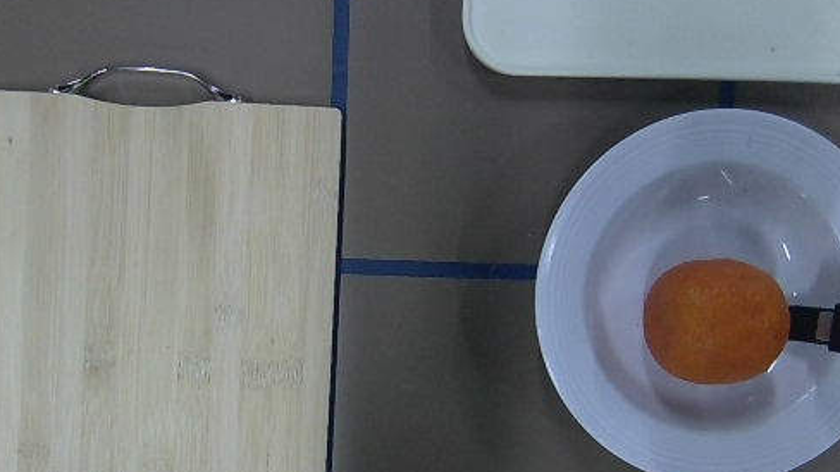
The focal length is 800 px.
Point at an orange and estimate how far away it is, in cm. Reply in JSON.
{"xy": [713, 314], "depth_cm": 43.6}
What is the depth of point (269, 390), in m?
0.49
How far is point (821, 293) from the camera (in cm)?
48.9
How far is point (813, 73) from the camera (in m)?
0.49
